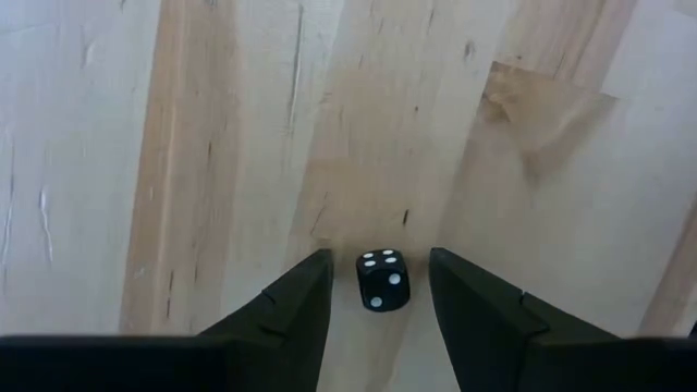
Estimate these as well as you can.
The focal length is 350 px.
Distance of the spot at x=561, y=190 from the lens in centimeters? About 11.0 centimetres.
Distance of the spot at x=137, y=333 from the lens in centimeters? About 11.3 centimetres.
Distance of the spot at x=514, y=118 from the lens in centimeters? About 10.4 centimetres.
